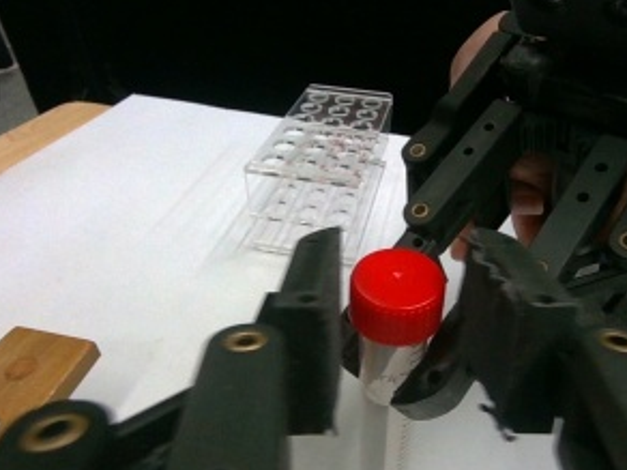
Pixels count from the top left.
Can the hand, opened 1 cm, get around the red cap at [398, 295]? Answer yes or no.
No
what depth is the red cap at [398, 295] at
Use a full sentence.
The camera is separated from the red cap at [398, 295] by 10 cm.
